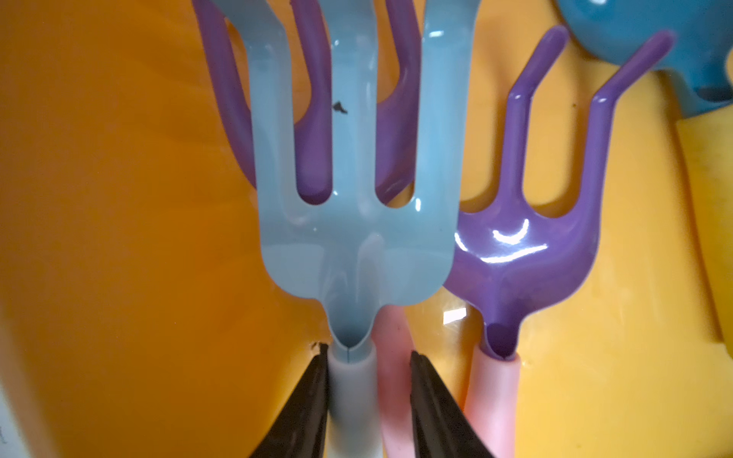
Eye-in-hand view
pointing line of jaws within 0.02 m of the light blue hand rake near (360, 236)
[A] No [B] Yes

A

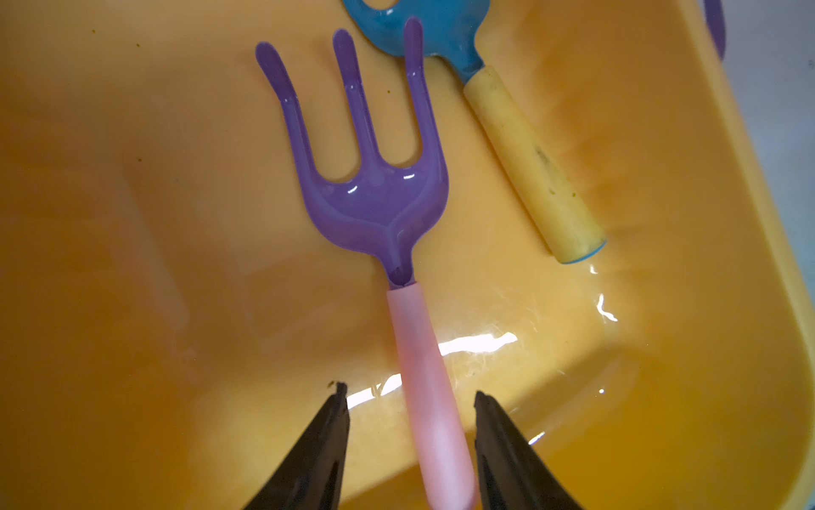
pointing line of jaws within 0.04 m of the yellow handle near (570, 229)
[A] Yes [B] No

B

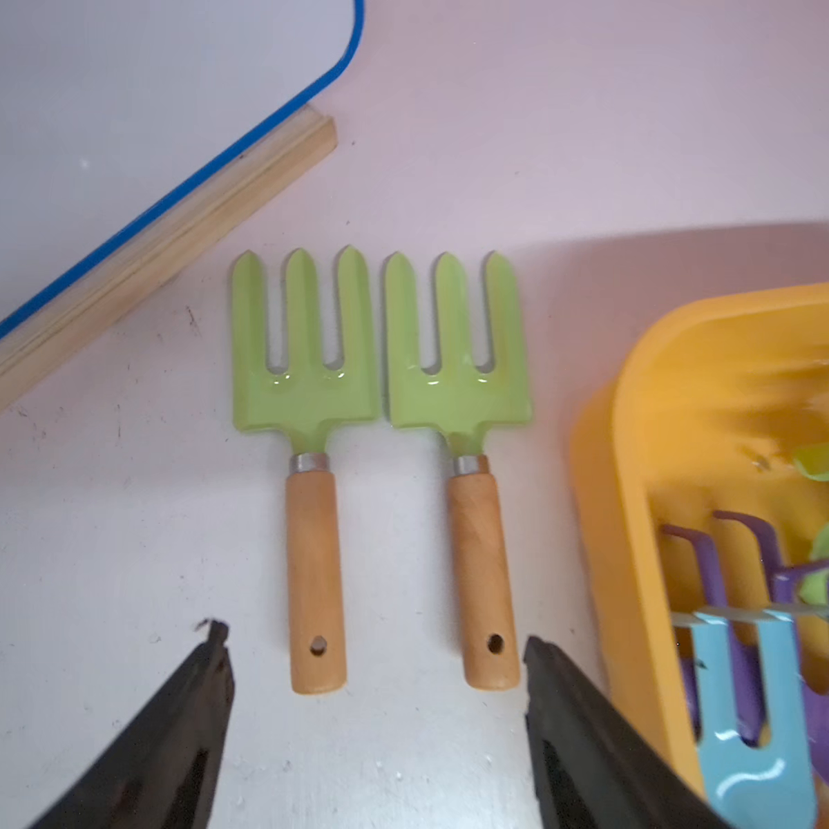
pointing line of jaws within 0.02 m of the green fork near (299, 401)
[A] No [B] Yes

A

